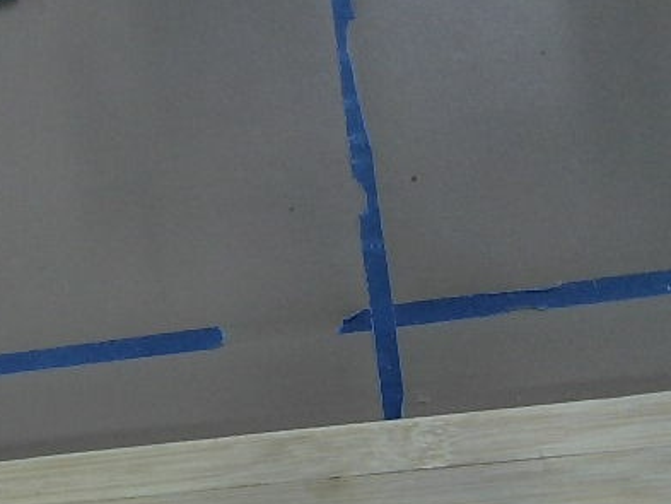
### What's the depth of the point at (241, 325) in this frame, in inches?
~13.9 inches

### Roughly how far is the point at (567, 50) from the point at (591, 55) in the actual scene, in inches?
~0.4 inches

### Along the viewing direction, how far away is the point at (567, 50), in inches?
~13.4 inches

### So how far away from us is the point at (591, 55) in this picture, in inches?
~13.4 inches

